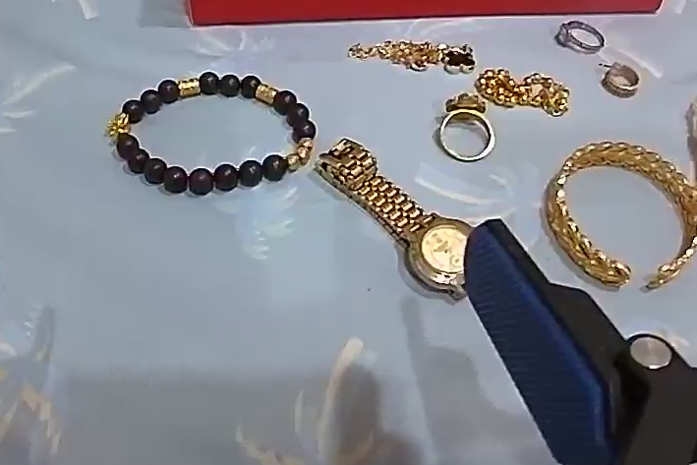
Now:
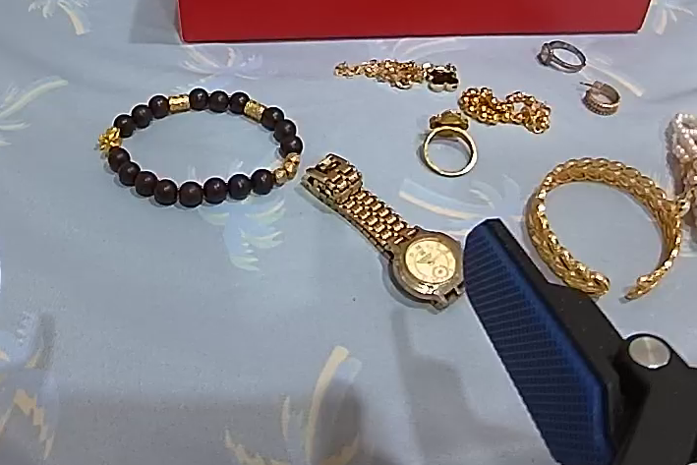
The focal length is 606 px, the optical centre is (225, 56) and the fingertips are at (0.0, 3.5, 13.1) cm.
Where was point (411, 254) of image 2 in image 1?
[427, 242]
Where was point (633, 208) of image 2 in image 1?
[654, 194]
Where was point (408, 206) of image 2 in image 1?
[424, 192]
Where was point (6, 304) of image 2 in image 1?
[9, 299]
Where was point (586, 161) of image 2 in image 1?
[606, 145]
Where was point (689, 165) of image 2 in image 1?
out of view
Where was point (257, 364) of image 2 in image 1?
[269, 355]
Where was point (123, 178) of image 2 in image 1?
[132, 165]
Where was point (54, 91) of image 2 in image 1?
[62, 77]
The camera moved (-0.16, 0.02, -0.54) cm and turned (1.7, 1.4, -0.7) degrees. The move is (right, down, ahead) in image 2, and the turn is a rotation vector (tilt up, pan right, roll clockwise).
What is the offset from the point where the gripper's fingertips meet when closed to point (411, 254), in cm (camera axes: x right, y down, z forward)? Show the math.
Match in image 1: (427, 242)
Lens distortion: too large to triangulate
Depth by eye ≈ 16.6 cm
Right of the camera ≈ 5.5 cm
Down from the camera ≈ 5.8 cm
Offset = (right, down, depth) − fingertips = (5.5, 5.8, 16.6) − (0.0, 3.5, 13.1) = (5.5, 2.3, 3.5) cm
Between the fingers? no
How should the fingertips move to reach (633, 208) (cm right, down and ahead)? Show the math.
Match in image 1: (654, 194)
Lens distortion: too large to triangulate
Depth by eye ≈ 17.6 cm
Right of the camera ≈ 14.6 cm
Down from the camera ≈ 5.5 cm
Offset = (right, down, depth) − fingertips = (14.6, 5.5, 17.6) − (0.0, 3.5, 13.1) = (14.6, 2.0, 4.5) cm
Between the fingers? no
